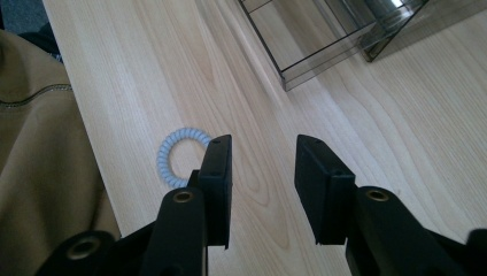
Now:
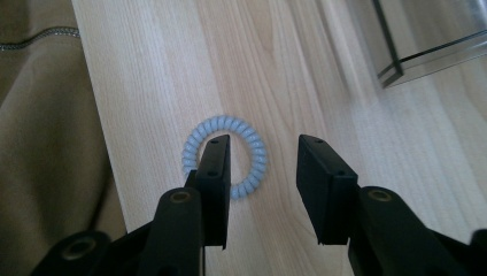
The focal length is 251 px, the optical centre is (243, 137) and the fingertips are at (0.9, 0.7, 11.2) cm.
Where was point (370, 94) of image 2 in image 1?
[284, 99]
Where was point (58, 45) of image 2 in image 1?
[54, 98]
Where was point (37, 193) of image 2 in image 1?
[42, 211]
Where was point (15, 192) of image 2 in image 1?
[25, 210]
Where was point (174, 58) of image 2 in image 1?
[143, 94]
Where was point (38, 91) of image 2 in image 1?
[41, 131]
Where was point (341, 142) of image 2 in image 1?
[270, 134]
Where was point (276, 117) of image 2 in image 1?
[222, 124]
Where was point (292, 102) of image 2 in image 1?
[231, 112]
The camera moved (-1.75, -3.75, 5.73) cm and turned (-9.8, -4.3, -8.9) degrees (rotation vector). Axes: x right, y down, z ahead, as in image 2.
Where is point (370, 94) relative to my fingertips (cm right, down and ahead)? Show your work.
In image 1: (284, 99)
Lens distortion: small
Corrected for the turn = (284, 99) rotated by (9.8, 4.3, 8.9) degrees = (315, 61)
Disparity in x = 315 − 370 = -55 px
Pixels from centre = 315 − 243 = 72 px
Depth = (focal length × move right − pixels from centre × move ahead) / disparity = (251 × (-1.75) − 72 × 5.73) / (-55) = (-439.25 − 412.56) / (-55) = -851.81 / (-55) = 15.5 cm
Right of the camera = (x − centre x) × depth / focal length = (370 − 243) × 15.5 / 251 = 7.8 cm
Down from the camera = (y − centre y) × depth / focal length = (94 − 137) × 15.5 / 251 = -2.7 cm
Offset = (right, down, depth) − fingertips = (7.8, -2.7, 15.5) − (0.9, 0.7, 11.2) = (6.9, -3.4, 4.3) cm
If I closed now, would that point be between the fingertips? no
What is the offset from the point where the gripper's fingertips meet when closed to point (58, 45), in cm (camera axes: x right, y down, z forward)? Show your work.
In image 1: (54, 98)
Lens distortion: small
Corrected for the turn = (54, 98) rotated by (9.8, 4.3, 8.9) degrees = (85, 28)
Disparity in x = 85 − 58 = 27 px
Pixels from centre = 85 − 243 = -158 px
Depth = (focal length × move right − pixels from centre × move ahead) / disparity = (251 × (-1.75) − (-158) × 5.73) / 27 = (-439.25 − (-905.34)) / 27 = 466.09 / 27 = 17.3 cm
Right of the camera ≈ -12.9 cm
Down from the camera ≈ -6.4 cm
Offset = (right, down, depth) − fingertips = (-12.9, -6.4, 17.3) − (0.9, 0.7, 11.2) = (-13.8, -7.1, 6.1) cm
If I closed now, would that point be between the fingertips? no
